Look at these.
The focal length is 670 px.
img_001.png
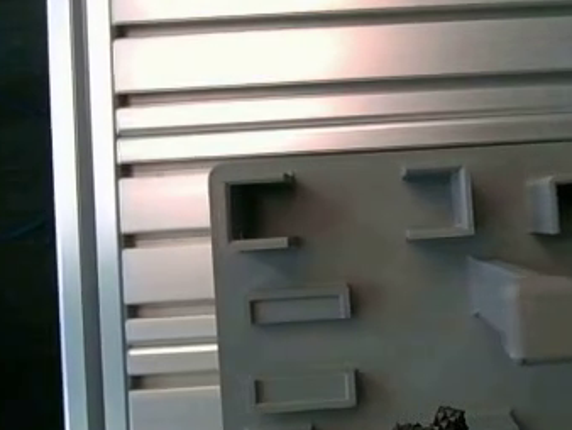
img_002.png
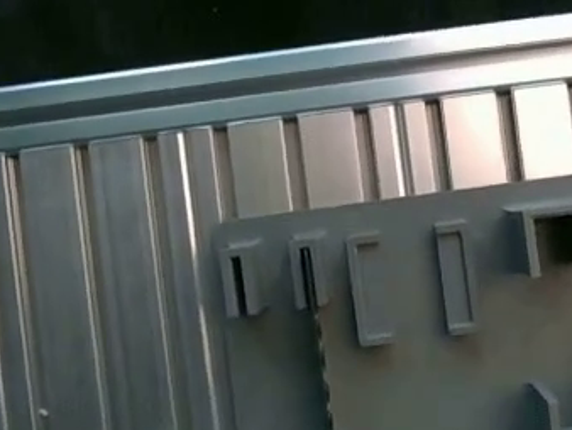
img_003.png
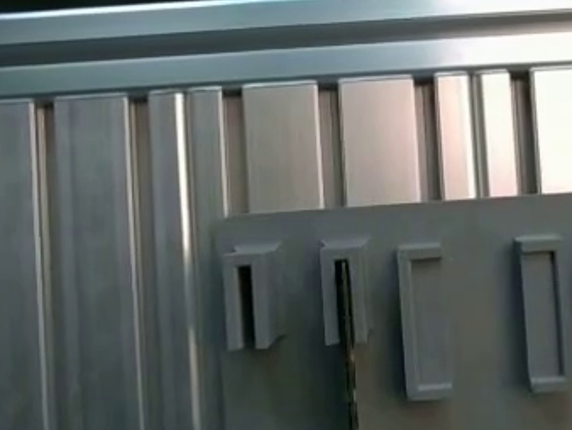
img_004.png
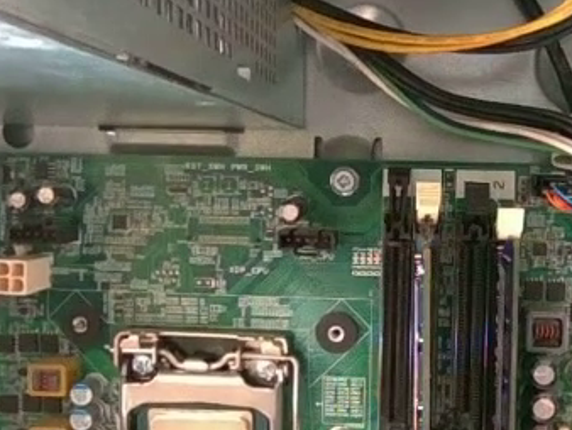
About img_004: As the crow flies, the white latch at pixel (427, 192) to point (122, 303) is 9.5 centimeters.
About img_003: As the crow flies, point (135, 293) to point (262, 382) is 6.4 centimeters.
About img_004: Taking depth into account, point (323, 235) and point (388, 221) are 1.8 centimeters apart.
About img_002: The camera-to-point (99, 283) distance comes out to 39.7 centimeters.
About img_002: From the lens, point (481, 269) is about 35.3 centimeters away.
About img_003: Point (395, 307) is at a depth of 26.6 centimeters.
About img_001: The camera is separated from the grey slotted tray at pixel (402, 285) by 36.9 centimeters.
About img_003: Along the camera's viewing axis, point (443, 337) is 25.6 centimeters out.
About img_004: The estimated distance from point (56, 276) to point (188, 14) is 12.7 centimeters.
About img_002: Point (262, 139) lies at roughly 37.8 centimeters from the camera.
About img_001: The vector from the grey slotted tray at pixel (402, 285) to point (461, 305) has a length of 3.5 centimeters.
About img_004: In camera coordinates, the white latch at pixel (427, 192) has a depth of 16.8 centimeters.
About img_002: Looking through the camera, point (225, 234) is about 37.7 centimeters away.
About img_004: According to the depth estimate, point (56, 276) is 20.7 centimeters from the camera.
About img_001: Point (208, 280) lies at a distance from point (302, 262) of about 5.4 centimeters.
